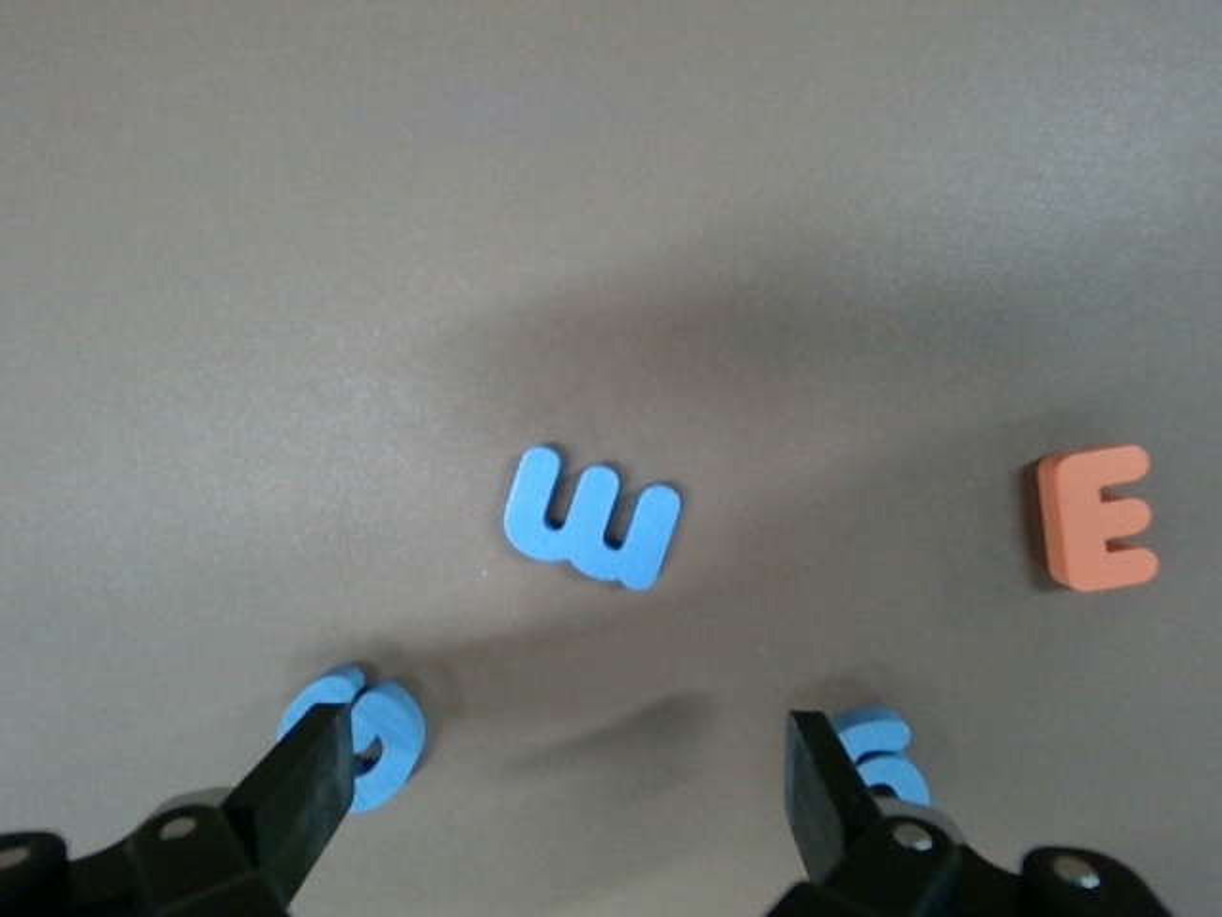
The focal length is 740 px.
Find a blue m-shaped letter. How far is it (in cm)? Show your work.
Pixel: (579, 539)
Endpoints: (574, 566), (606, 467)
Span in the image = sqrt((606 - 574)^2 + (566 - 467)^2) = 104 px
Actual span ≈ 2.3 cm
Depth = focal length * actual span / span in the image = 740 * 2.3 / 104 = 16.4 cm
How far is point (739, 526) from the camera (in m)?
0.172
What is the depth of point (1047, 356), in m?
0.168
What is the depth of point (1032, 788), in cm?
17.9
